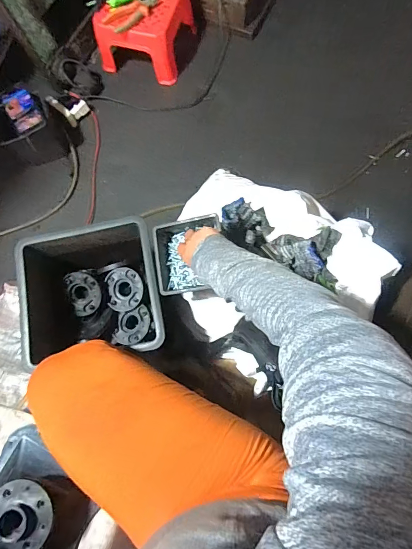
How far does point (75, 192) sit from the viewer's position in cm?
100.1

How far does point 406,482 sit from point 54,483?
0.565m

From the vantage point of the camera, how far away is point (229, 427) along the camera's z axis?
0.498 m

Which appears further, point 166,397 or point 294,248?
point 294,248

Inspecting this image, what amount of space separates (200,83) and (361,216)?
2.061ft

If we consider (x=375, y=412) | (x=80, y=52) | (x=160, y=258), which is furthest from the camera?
(x=80, y=52)

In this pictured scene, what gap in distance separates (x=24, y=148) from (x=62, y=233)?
0.405 m

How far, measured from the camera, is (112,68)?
1.063 meters

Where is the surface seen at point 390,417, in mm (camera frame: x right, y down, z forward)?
(104, 81, 199)

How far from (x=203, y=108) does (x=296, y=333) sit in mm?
948

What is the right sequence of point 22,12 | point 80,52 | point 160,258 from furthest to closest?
point 80,52 > point 22,12 > point 160,258

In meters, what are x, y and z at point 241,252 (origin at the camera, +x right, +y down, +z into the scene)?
(0.047, -0.030, 0.471)

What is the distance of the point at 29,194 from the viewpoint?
100.3 centimetres

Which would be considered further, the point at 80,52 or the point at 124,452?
the point at 80,52

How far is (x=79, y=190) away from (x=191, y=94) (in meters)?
0.437

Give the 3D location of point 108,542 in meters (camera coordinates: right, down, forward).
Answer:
(-0.152, 0.418, 0.560)

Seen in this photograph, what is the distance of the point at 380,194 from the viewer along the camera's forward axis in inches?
40.86

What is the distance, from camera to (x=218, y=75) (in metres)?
1.051

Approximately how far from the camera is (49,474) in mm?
562

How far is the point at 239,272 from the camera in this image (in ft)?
1.442

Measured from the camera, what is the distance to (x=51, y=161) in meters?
0.990

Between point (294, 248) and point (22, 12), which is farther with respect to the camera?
point (22, 12)

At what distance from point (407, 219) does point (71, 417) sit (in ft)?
3.188
